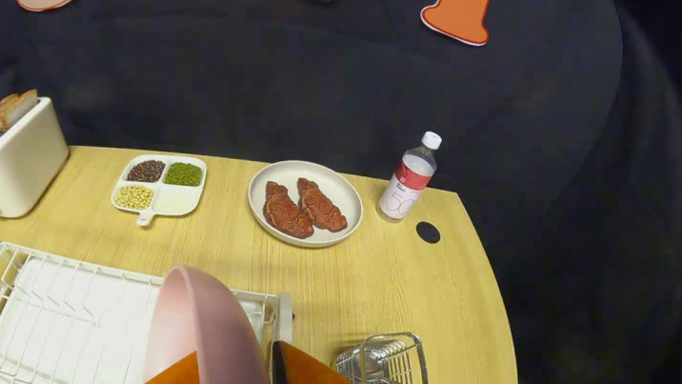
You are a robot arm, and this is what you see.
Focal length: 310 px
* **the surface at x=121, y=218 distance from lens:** 14.8 inches
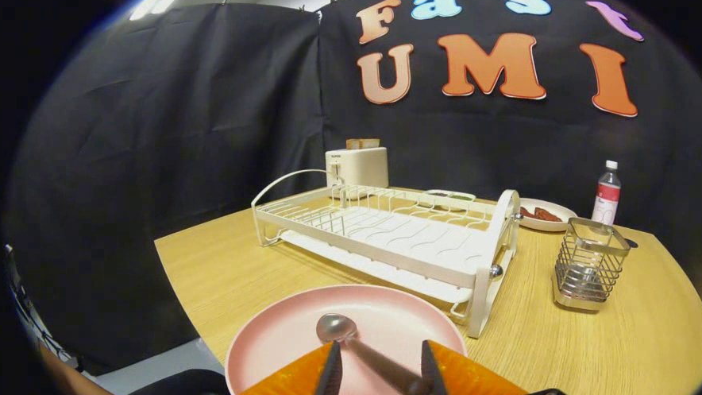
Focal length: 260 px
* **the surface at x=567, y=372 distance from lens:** 4.2 inches
